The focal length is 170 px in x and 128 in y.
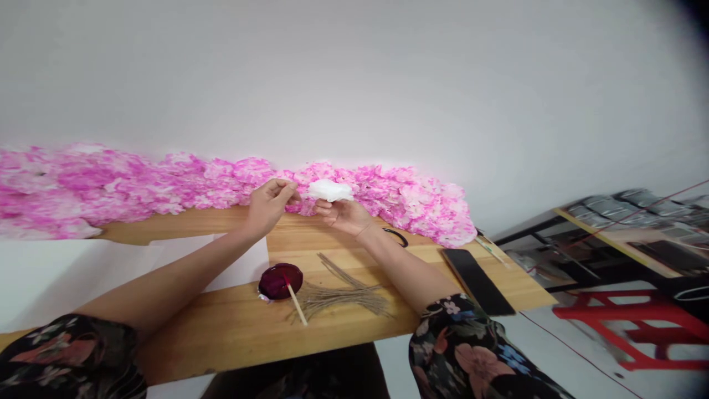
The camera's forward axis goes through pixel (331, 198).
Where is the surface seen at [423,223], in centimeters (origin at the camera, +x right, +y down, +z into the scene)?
(23.2, 8.3, 43.8)

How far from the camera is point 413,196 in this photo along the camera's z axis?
421mm

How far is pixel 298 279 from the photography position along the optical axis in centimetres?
27.8

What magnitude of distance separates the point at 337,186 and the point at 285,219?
0.207 metres

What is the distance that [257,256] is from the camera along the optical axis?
1.066 feet

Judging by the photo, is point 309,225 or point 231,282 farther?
point 309,225

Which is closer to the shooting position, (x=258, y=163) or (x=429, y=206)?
(x=258, y=163)

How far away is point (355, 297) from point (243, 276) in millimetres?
194

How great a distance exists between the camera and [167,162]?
316mm

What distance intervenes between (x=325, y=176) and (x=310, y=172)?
36 millimetres

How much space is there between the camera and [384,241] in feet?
1.026

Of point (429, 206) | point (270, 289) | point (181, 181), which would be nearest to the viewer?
point (270, 289)

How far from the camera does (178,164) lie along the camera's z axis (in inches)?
12.74

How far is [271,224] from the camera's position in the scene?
0.885ft

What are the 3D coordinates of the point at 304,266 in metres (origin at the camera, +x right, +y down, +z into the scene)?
(-0.051, 0.171, 0.330)

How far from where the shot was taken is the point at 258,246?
1.135ft

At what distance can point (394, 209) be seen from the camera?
47.1cm

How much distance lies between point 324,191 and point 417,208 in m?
0.305

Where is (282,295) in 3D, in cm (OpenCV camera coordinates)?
(-7.5, 20.0, 27.2)

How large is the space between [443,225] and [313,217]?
1.077 ft

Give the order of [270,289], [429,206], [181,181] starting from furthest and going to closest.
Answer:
[429,206]
[181,181]
[270,289]

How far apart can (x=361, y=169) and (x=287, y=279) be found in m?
0.321
